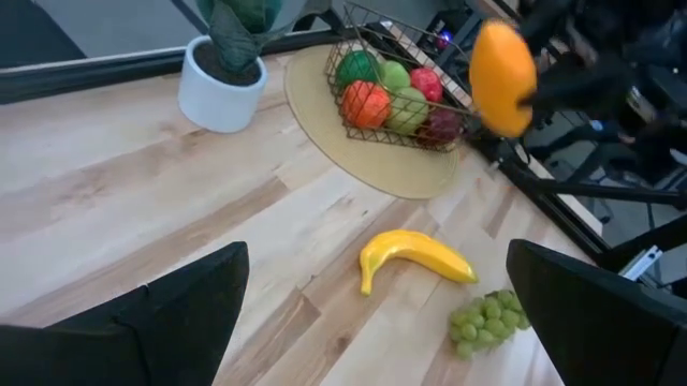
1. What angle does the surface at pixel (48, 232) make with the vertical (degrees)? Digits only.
90
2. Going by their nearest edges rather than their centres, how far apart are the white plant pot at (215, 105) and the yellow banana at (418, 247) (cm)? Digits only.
21.5
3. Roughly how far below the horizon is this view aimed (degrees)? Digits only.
44
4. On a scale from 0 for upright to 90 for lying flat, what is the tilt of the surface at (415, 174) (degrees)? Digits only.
90
